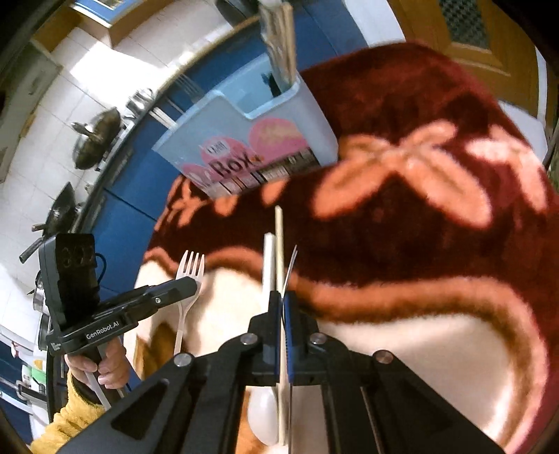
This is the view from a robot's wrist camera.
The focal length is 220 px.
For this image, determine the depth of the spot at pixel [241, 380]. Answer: 2.5 in or so.
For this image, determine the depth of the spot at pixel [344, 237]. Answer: 5.6 in or so.
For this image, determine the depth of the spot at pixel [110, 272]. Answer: 26.1 in or so.
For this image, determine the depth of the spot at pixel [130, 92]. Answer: 28.2 in or so.
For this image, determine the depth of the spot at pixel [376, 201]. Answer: 5.5 in or so.
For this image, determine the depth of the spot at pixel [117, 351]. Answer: 6.0 in or so.
